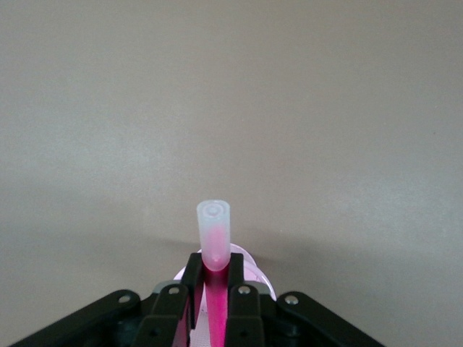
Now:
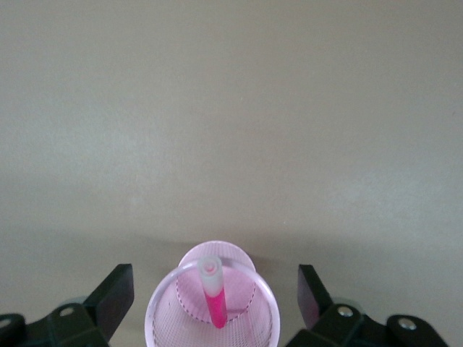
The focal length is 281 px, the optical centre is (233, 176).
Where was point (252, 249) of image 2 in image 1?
[251, 254]
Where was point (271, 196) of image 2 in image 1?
[269, 207]
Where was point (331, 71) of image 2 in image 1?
[323, 96]
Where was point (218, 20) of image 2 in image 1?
[223, 50]
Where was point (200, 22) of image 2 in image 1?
[207, 52]
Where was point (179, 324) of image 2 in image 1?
hidden
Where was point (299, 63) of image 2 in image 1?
[294, 88]
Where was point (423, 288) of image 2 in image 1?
[407, 292]
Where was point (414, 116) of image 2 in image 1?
[398, 136]
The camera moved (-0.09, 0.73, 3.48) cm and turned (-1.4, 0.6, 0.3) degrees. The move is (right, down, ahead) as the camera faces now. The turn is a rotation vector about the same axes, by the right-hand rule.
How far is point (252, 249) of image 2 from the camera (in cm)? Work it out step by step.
In image 1: (251, 254)
Lens distortion: small
With the camera's turn undone = (251, 254) rotated by (1.4, -0.6, -0.3) degrees = (248, 247)
Disparity in x = 248 - 252 = -4 px, too small to triangulate
Estimated depth ≈ 28.7 cm
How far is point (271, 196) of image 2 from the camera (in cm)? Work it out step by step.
In image 1: (269, 207)
Lens distortion: small
With the camera's turn undone = (269, 207) rotated by (1.4, -0.6, -0.3) degrees = (266, 200)
Disparity in x = 266 - 271 = -5 px, too small to triangulate
Estimated depth ≈ 29.2 cm
